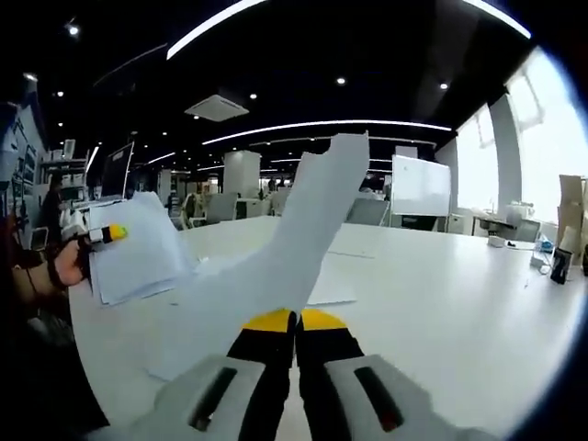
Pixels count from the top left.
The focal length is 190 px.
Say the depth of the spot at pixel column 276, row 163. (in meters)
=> about 5.131 meters
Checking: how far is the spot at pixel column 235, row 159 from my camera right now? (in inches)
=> about 194.7 inches
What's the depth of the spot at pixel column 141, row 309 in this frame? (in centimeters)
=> about 19.5 centimeters
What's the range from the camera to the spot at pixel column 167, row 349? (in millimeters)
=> about 141 millimeters
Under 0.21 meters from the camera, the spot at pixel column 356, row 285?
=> no
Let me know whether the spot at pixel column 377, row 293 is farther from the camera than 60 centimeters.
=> no
